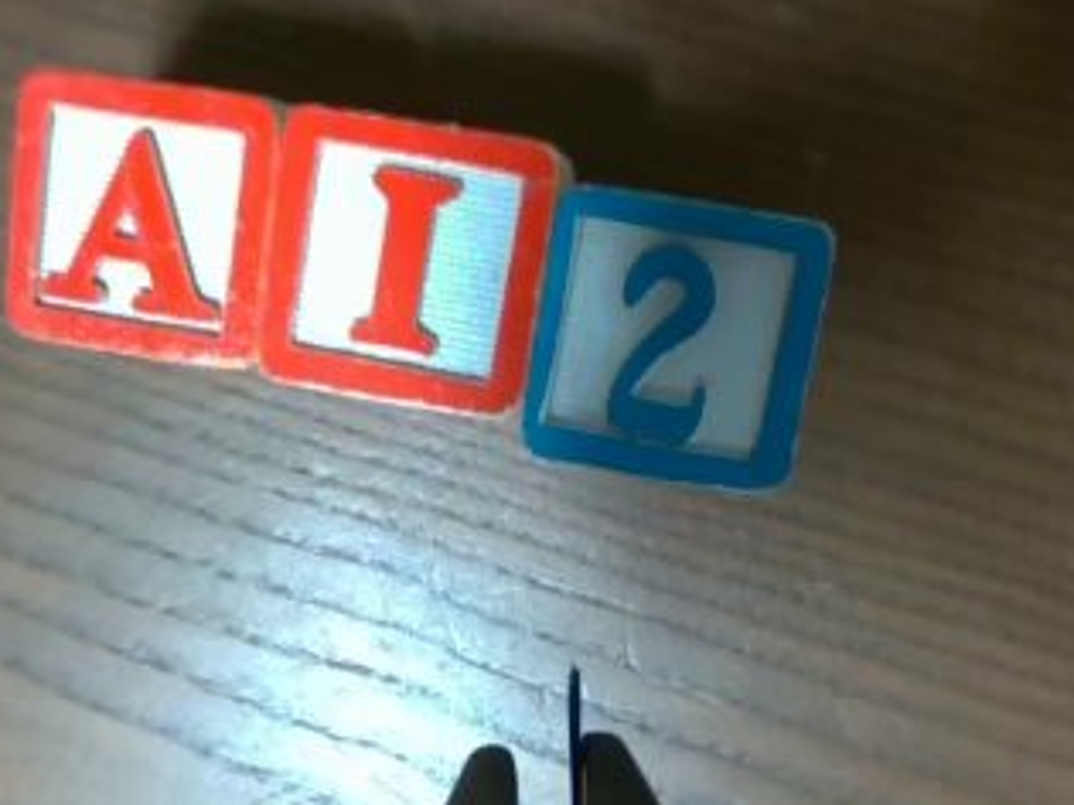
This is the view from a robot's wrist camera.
Q1. Compared with 10 mm, is the block at (687, 281) wider?
A. Yes
B. No
A1. A

Q2. The block at (687, 281) is the target. Which way does the cube at (414, 202) have to move in the image to reach it, right or left?
A. left
B. right
A2. B

Q3. Compared with 60 mm, is the cube at (414, 202) wider?
A. Yes
B. No
A3. B

